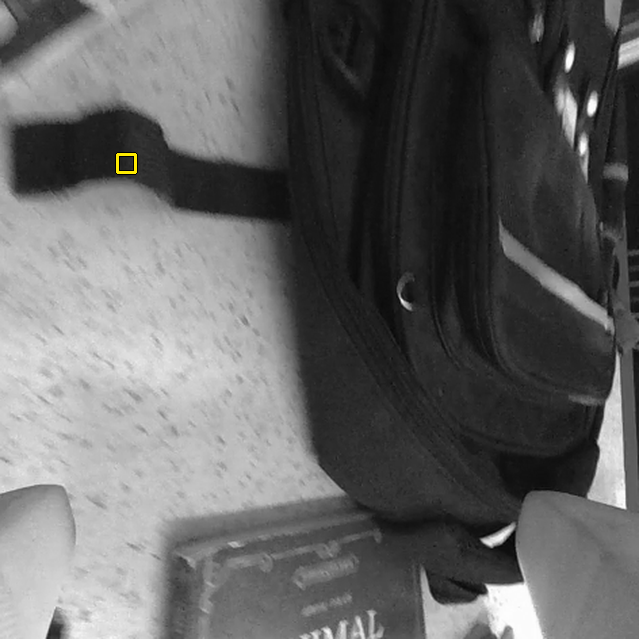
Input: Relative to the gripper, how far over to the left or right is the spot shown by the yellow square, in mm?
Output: left 54 millimeters
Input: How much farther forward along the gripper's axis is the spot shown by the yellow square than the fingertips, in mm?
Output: 103 millimeters
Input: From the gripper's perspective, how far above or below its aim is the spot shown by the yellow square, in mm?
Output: up 43 millimeters
